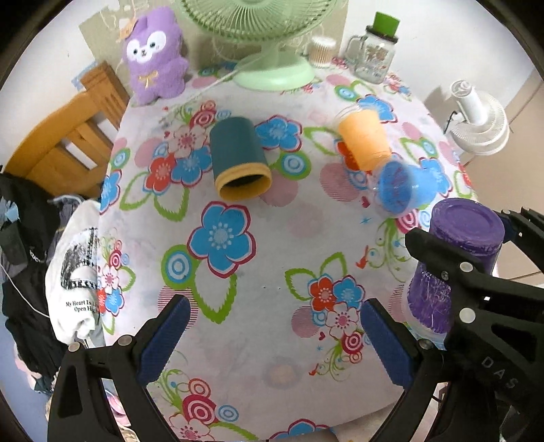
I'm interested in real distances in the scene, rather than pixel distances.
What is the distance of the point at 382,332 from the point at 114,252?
0.333 metres

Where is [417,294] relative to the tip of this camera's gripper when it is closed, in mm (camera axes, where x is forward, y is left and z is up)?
(-15, -99, -5)

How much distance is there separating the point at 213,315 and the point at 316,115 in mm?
343

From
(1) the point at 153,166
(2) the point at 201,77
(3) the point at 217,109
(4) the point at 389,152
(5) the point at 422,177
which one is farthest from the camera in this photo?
(2) the point at 201,77

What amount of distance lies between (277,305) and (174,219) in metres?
0.175

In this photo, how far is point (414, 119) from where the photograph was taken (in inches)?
12.61

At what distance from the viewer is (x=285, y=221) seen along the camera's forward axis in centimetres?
25.8

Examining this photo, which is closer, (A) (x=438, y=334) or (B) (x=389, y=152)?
(A) (x=438, y=334)

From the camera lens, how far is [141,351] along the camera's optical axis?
0.199 ft

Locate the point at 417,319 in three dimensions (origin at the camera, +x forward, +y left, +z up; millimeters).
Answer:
(114, -102, -58)

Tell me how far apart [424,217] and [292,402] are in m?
0.318

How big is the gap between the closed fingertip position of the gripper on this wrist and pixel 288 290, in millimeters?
110

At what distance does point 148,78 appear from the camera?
0.877ft

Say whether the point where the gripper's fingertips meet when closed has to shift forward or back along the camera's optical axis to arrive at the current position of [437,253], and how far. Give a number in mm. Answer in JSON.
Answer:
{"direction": "back", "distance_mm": 46}

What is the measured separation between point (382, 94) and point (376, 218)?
323mm

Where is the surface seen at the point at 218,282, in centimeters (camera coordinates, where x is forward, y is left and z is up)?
(23.9, 6.6, -5.3)

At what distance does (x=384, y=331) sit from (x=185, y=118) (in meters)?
0.409

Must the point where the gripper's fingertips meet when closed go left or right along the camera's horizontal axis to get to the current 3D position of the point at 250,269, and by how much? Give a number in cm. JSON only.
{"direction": "left", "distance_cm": 2.8}

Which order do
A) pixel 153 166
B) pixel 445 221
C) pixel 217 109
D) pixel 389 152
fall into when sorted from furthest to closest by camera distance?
pixel 217 109
pixel 153 166
pixel 389 152
pixel 445 221

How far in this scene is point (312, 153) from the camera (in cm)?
28.6

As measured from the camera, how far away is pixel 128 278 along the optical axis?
23.7cm

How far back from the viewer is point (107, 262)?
24.1cm

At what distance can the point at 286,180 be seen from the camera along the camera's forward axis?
27.3cm

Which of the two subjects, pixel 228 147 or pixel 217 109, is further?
pixel 217 109

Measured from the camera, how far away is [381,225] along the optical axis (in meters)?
0.256

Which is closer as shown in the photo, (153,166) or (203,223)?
(203,223)

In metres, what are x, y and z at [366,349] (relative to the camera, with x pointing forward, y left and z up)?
(0.214, -0.114, -0.139)
